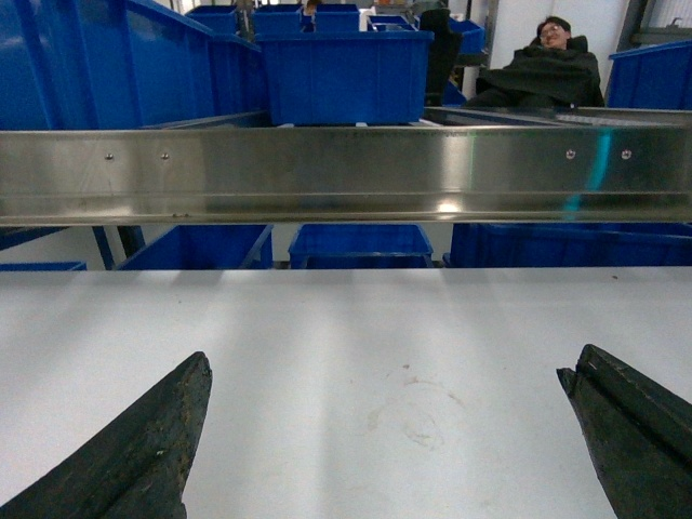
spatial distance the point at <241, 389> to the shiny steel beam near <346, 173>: 0.232 meters
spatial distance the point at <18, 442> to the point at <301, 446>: 0.214 meters
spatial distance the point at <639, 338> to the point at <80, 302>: 0.595 meters
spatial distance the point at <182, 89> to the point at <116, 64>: 0.199 meters
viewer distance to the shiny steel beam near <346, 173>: 0.449 meters
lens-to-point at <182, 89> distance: 0.696 meters
